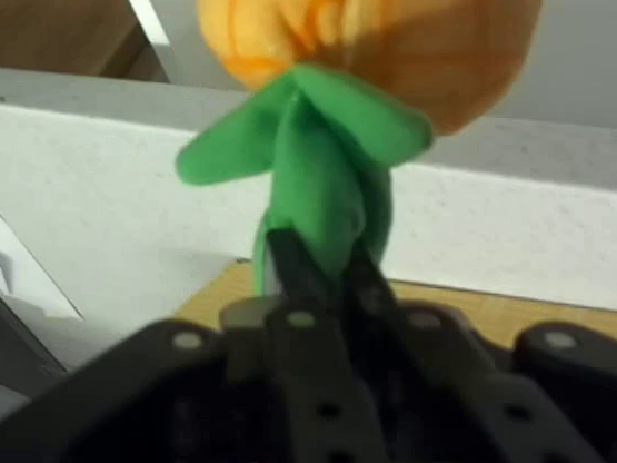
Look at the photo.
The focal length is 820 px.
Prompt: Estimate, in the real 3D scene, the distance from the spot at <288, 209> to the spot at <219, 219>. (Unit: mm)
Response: 267 mm

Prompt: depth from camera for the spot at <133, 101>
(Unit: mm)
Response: 391 mm

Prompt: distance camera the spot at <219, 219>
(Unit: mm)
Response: 417 mm

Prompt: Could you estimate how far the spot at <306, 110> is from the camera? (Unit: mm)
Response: 149 mm

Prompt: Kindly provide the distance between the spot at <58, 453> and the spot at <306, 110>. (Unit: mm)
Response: 78 mm

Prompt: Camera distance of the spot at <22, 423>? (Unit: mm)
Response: 99 mm

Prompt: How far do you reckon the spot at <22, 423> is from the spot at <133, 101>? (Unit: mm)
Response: 308 mm

